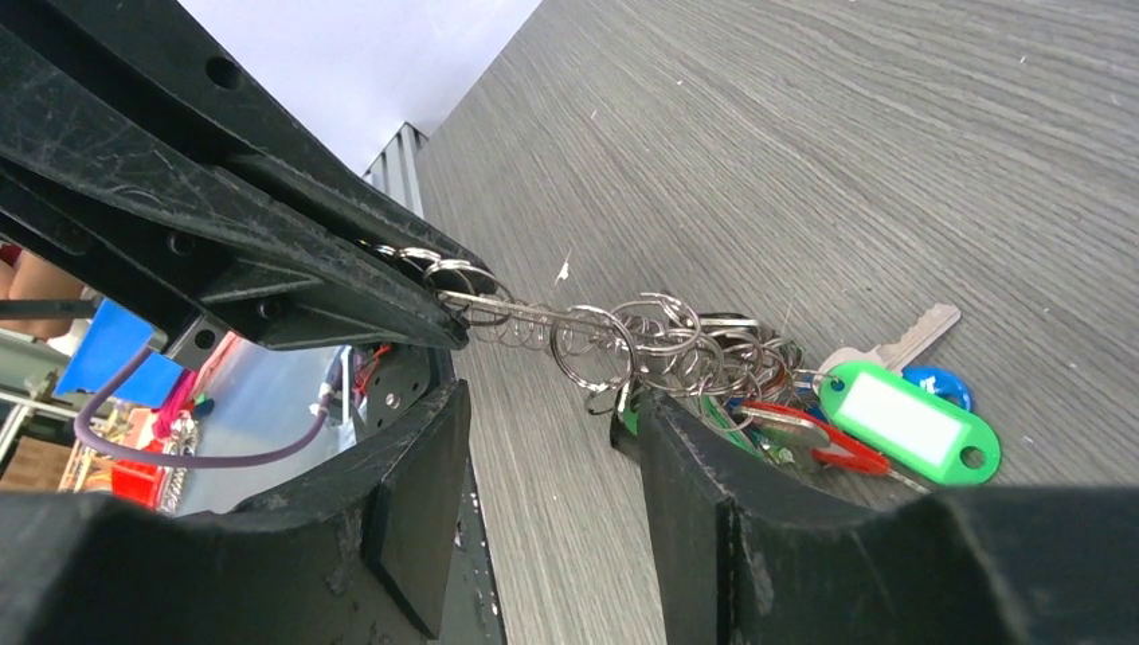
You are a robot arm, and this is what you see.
The true width of the green tag seen at (880, 409) is 2.1cm.
As the crow flies, the small silver key seen at (895, 355) to the green tag seen at (880, 409) is 2.7cm.
